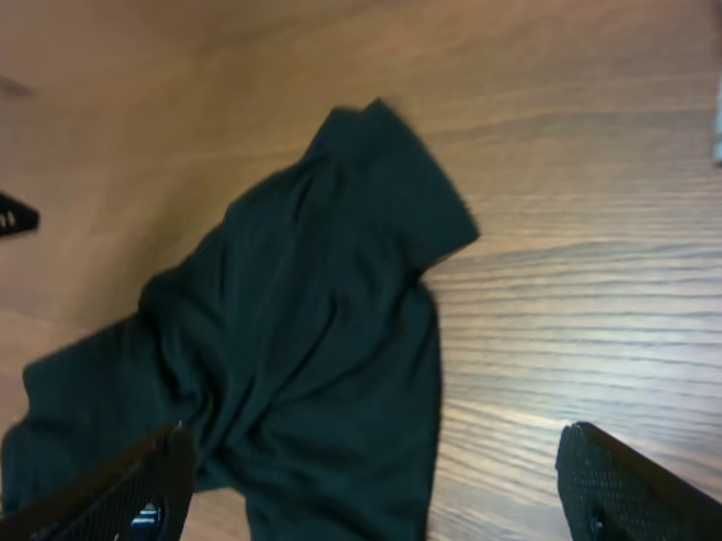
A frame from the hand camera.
The camera sees the surface at <504, 519> at a depth of 31 cm.
The camera sees the surface at <125, 221> at a depth of 61 cm.
The camera sees the surface at <271, 411> at a depth of 40 cm.
The camera sees the surface at <703, 26> at a depth of 32 cm.
The camera sees the surface at <268, 511> at a depth of 38 cm.
The camera sees the surface at <292, 125> at a depth of 50 cm.
